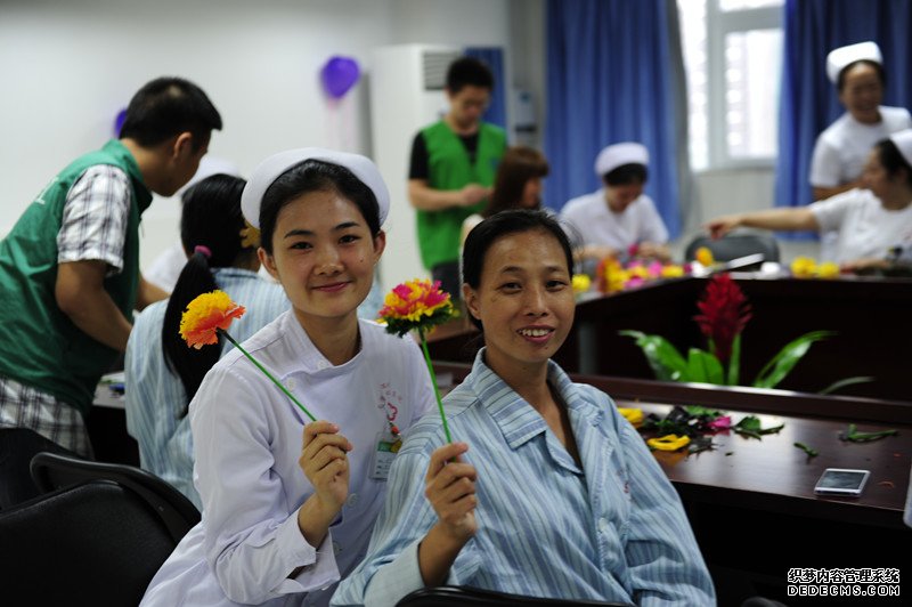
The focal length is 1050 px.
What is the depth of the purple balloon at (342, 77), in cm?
655.9
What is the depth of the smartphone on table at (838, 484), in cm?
177.9
